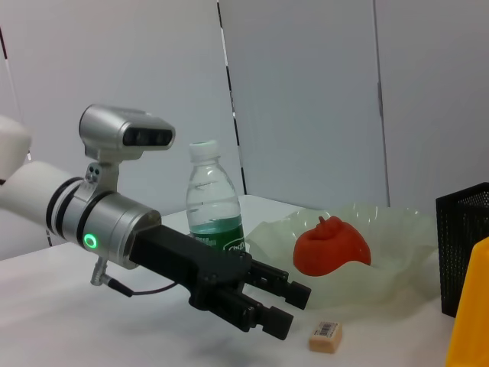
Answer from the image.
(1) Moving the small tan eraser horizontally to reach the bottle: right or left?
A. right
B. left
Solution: B
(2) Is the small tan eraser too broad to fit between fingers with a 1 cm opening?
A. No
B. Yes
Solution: B
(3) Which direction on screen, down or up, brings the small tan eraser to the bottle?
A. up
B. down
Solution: A
